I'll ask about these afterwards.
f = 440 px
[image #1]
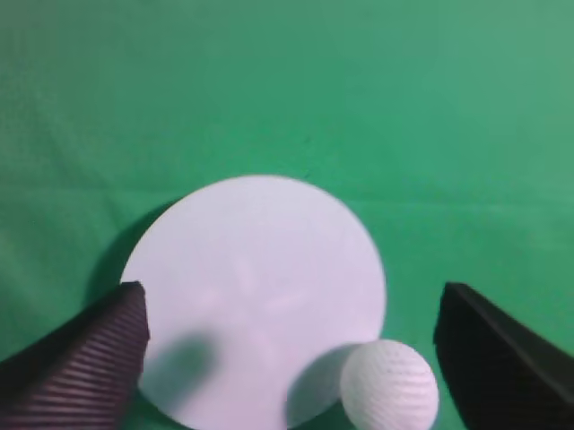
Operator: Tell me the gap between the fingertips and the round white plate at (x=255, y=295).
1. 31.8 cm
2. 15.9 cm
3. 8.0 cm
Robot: 3
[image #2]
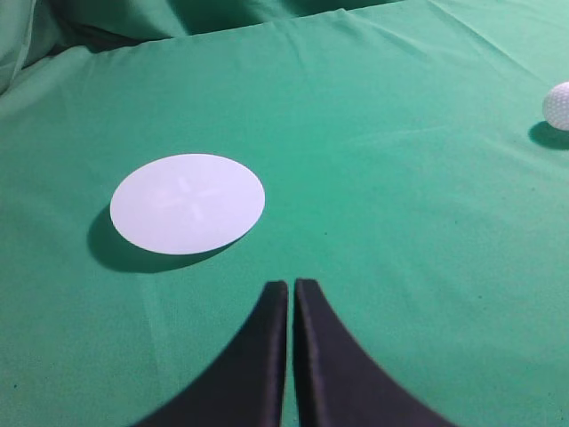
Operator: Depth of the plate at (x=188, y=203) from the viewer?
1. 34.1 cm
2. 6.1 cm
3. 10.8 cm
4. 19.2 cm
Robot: 1
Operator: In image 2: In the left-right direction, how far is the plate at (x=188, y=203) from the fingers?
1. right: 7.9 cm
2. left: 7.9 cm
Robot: 2
